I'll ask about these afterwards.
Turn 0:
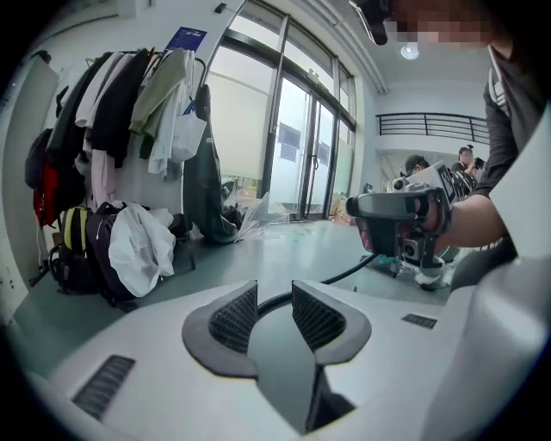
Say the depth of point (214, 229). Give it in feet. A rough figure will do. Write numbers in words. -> three feet
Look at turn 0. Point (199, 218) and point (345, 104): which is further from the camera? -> point (345, 104)
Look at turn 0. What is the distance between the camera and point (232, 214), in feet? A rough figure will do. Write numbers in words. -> five feet
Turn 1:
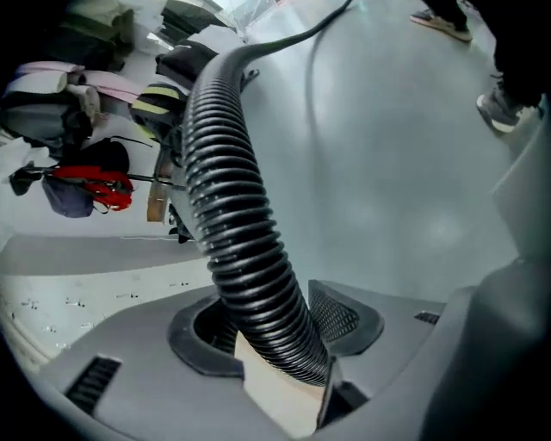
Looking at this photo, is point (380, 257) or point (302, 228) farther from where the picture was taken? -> point (302, 228)
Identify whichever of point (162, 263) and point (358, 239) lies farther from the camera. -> point (162, 263)
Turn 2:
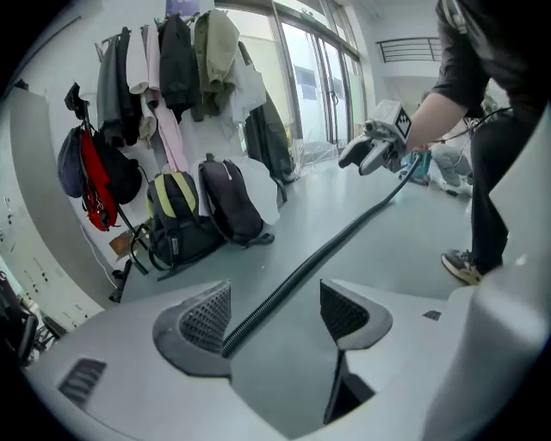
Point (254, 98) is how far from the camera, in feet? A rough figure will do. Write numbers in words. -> two feet
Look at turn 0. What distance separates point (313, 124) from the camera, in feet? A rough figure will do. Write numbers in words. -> six feet
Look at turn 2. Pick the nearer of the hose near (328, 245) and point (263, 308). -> point (263, 308)
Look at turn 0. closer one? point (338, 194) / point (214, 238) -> point (214, 238)
